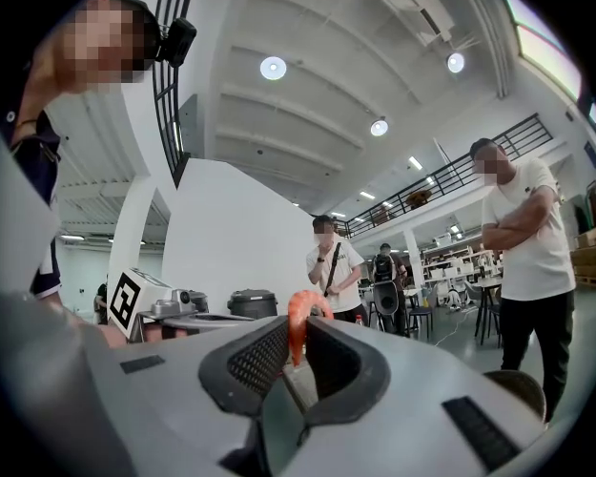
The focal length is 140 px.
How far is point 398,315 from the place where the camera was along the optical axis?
1.632 m

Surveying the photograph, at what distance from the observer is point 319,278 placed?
4.293 feet

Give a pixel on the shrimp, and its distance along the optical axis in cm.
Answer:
(297, 325), 9.8 cm

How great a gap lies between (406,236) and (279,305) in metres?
3.796

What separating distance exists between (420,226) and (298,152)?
4.389 m

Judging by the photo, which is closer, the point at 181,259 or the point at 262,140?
the point at 181,259

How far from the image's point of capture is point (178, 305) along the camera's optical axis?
150 millimetres

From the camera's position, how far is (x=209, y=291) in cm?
170.7

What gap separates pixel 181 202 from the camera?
1.883 m

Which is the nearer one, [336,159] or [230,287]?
[230,287]

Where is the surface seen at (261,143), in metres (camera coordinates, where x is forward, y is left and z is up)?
(4.016, 1.139, 2.982)

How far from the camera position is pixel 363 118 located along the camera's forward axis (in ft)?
11.535

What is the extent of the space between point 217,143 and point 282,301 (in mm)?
4885

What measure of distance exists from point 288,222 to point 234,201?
3.369ft

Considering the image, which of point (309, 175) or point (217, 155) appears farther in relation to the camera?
point (309, 175)

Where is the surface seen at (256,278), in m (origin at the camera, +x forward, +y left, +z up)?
(2.061, 0.627, -0.589)

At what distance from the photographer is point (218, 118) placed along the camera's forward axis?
3.150 metres

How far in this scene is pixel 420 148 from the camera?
142.68 inches
